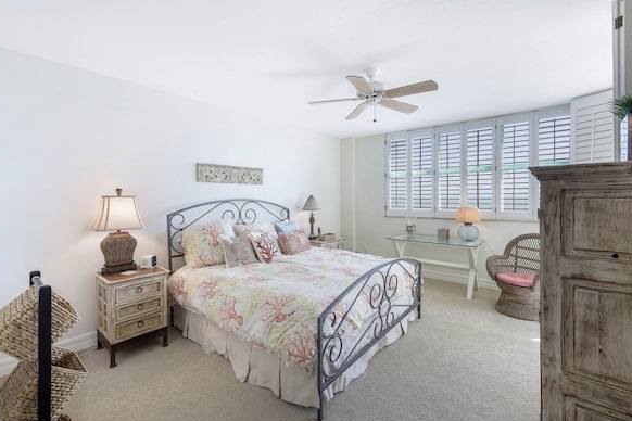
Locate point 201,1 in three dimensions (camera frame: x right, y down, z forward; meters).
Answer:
(-0.71, -1.31, 1.76)

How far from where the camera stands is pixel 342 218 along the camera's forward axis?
5923 millimetres

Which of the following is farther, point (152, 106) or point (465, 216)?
point (465, 216)

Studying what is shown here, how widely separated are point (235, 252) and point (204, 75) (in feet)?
6.03

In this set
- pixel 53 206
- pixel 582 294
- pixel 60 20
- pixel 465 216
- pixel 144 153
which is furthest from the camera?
pixel 465 216

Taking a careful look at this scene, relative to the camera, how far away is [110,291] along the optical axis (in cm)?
247

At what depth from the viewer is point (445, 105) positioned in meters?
3.70

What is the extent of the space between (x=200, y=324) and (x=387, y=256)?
11.7 ft

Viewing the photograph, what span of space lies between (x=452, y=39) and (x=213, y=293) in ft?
9.53

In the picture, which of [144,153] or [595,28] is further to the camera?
[144,153]

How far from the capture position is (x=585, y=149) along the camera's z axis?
311cm

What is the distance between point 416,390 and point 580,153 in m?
3.19

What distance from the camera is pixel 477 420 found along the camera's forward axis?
6.07 ft

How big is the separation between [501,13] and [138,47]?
2.72m

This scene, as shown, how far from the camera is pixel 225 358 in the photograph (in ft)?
8.50

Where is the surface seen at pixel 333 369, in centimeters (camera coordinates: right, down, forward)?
(13, 110, 198)

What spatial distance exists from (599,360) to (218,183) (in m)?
3.78

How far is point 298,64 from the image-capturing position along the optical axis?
255 cm

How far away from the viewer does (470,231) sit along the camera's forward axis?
412 cm

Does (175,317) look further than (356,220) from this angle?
No

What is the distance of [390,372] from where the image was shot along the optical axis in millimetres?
2350

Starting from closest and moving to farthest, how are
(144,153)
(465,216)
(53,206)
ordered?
(53,206), (144,153), (465,216)

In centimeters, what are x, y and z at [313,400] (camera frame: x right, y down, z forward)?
(-1, 128, 192)
